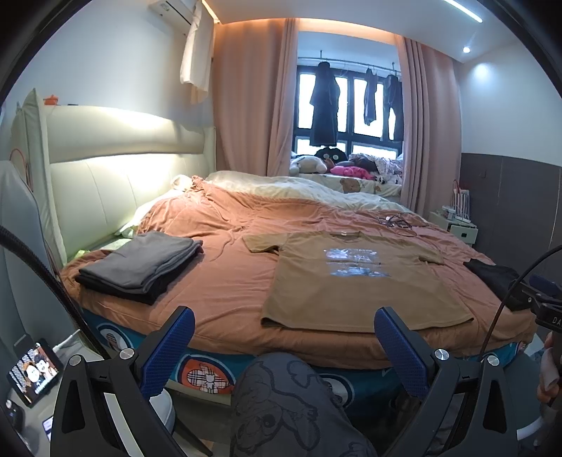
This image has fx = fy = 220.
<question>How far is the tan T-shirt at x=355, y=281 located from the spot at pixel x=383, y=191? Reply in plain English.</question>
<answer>The segment joining the tan T-shirt at x=355, y=281 and the spot at pixel x=383, y=191 has a length of 1.64m.</answer>
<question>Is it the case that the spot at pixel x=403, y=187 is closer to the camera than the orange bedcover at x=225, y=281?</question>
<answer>No.</answer>
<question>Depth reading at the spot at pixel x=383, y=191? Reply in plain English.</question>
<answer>The distance from the camera to the spot at pixel x=383, y=191 is 1.88m.</answer>
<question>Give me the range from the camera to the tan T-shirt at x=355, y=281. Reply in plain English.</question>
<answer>In this image, the depth of the tan T-shirt at x=355, y=281 is roughly 0.56m.</answer>
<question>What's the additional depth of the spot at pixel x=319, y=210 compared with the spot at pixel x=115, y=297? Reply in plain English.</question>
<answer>Measured from the camera, the spot at pixel x=319, y=210 sits behind the spot at pixel x=115, y=297 by 0.88m.</answer>
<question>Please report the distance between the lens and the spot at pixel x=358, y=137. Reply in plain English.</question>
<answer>From where the picture was taken, the spot at pixel x=358, y=137 is about 2.42m away.</answer>
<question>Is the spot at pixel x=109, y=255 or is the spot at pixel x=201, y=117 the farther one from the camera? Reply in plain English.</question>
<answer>Out of the spot at pixel x=109, y=255 and the spot at pixel x=201, y=117, the one further from the camera is the spot at pixel x=201, y=117.</answer>
